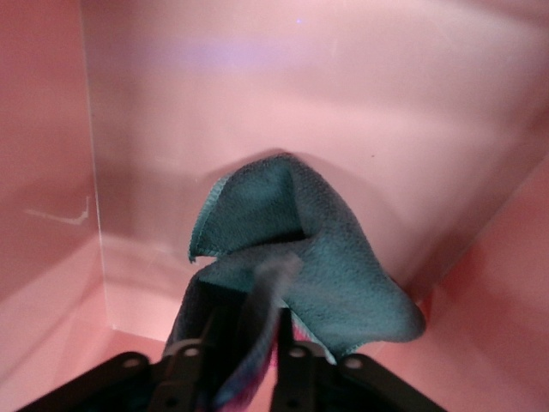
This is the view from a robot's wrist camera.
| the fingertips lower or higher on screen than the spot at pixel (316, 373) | higher |
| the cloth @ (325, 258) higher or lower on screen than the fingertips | higher |
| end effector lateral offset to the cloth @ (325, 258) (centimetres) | right: 3.4 |
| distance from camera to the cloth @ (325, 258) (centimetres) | 15.6 |
